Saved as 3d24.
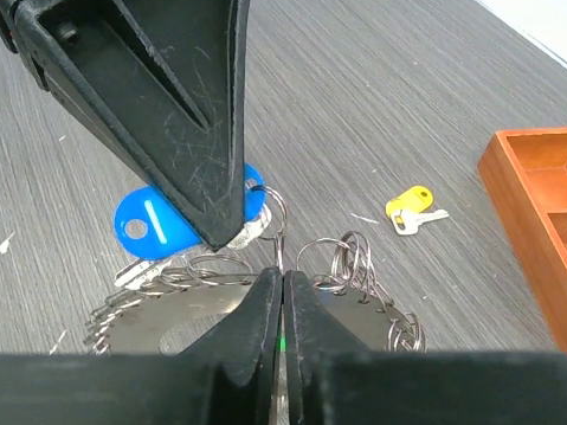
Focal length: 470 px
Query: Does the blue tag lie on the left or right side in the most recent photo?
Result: left
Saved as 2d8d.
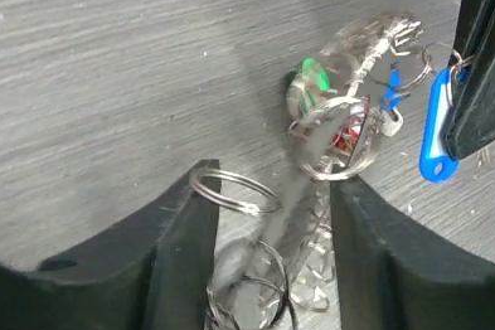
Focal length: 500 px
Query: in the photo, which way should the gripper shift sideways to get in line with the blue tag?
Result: right
